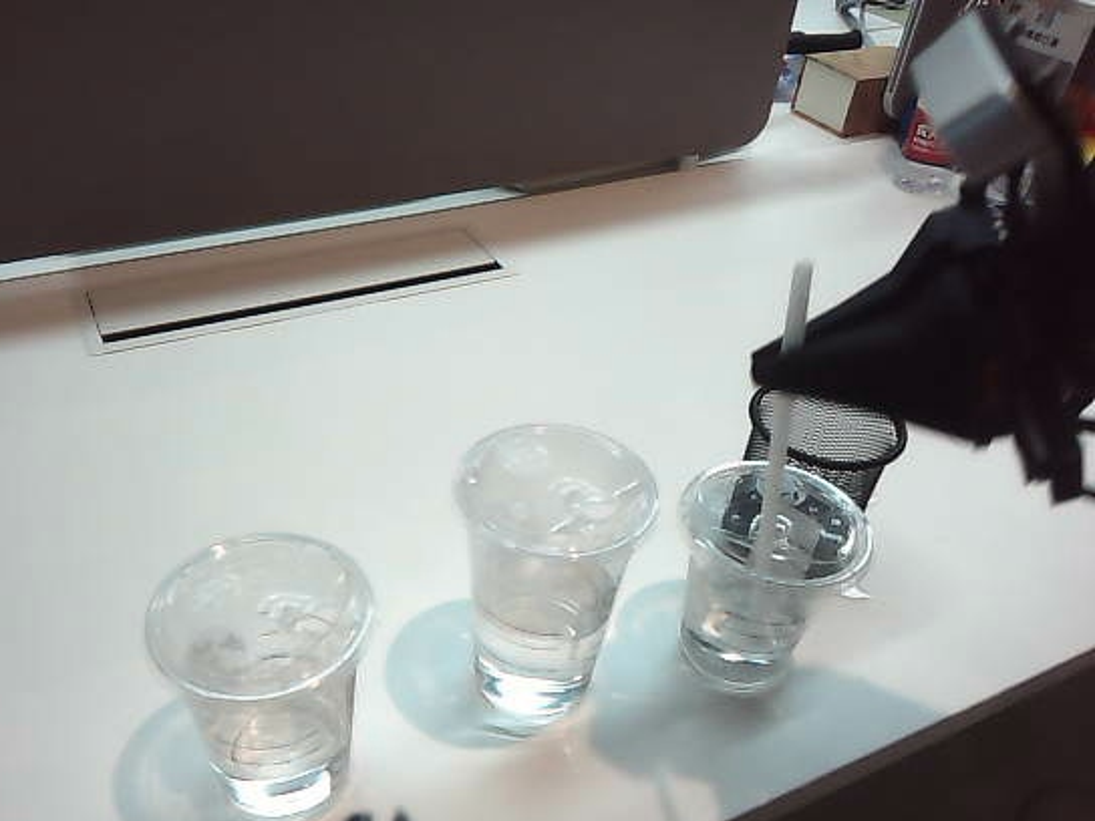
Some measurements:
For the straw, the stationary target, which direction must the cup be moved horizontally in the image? Right.
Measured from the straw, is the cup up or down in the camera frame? Down.
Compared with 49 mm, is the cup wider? Yes.
